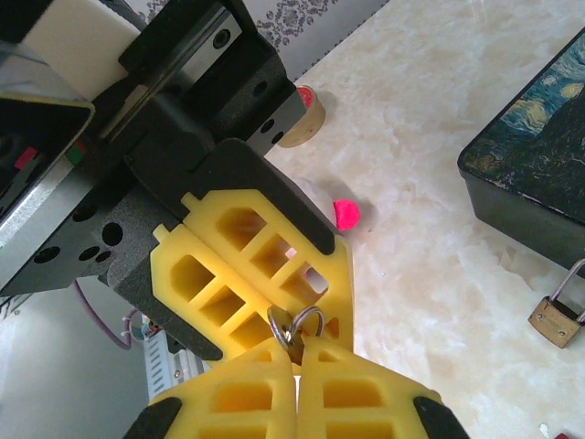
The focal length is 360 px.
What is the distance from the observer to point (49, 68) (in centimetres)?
6.2

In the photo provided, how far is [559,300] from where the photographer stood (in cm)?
28.7

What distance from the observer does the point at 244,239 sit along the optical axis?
0.321ft

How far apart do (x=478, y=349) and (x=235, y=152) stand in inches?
11.69

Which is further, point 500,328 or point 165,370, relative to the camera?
point 165,370

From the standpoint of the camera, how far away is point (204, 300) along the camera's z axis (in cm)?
9.6

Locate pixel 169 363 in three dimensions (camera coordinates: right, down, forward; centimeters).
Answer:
(-16.0, 18.2, 46.6)

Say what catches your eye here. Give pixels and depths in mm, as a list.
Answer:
- silver U-shaped shackle (563,284): 264 mm

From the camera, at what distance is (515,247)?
32.5 cm

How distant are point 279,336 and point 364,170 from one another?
1.331 feet

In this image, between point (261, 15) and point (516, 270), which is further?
point (261, 15)

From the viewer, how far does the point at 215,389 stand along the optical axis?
0.223ft

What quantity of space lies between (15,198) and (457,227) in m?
0.362

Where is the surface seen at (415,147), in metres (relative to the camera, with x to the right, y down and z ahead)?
(0.152, -0.094, 0.445)

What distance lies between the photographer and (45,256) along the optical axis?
9.9 centimetres

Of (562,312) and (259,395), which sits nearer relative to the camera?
(259,395)

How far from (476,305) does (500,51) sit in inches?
13.28

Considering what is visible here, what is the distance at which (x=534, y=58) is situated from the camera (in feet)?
1.381
